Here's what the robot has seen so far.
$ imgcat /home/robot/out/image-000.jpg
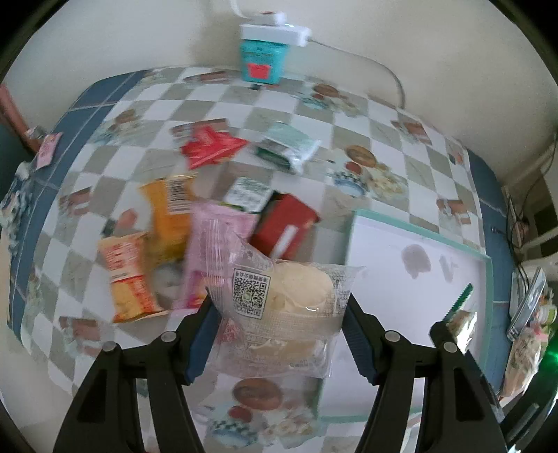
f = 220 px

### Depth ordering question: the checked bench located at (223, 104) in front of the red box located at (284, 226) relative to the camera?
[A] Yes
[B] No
[B]

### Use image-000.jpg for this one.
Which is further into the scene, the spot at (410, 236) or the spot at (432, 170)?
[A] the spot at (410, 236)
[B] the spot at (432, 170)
[B]

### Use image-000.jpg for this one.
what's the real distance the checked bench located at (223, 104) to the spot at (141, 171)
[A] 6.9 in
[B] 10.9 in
[A]

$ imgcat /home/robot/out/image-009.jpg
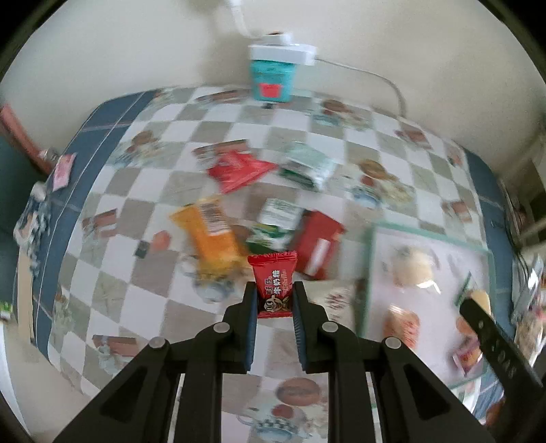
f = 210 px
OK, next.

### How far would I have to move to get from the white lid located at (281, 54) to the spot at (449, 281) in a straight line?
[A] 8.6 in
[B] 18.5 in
[B]

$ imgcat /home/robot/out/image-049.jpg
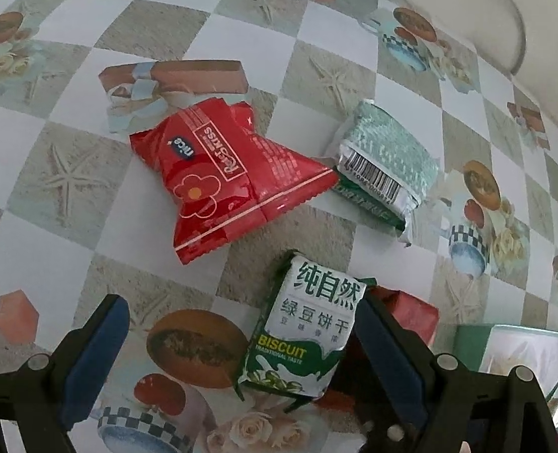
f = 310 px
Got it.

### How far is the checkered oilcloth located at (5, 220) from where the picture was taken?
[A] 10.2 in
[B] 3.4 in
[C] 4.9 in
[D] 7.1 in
[C]

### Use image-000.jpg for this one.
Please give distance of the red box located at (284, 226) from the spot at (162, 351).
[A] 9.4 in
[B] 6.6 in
[B]

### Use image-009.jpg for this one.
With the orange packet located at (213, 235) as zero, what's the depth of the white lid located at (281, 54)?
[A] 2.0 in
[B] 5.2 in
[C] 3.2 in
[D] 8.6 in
[A]

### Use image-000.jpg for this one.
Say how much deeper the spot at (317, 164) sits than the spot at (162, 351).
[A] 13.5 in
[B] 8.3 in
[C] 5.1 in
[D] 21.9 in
[B]

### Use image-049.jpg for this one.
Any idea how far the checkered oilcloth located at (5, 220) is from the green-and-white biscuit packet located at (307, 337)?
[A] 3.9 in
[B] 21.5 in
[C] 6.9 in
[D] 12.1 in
[C]

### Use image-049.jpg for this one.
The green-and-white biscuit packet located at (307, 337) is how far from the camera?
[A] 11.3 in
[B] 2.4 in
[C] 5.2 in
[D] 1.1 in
[C]

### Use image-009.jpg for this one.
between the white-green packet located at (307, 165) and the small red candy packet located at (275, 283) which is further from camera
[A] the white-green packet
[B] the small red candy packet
[A]

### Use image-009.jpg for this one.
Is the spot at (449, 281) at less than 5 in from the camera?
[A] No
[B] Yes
[A]

